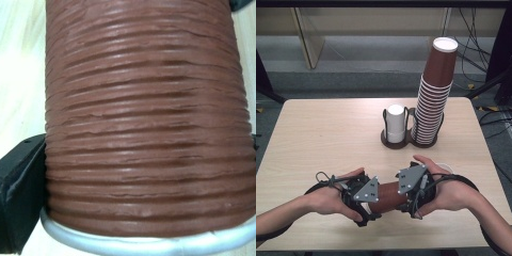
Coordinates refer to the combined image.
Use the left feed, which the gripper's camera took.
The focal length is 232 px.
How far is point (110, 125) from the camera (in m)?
0.06
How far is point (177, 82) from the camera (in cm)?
6.2
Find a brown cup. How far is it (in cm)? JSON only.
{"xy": [149, 119], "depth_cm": 5.9}
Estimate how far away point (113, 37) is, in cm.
6.4
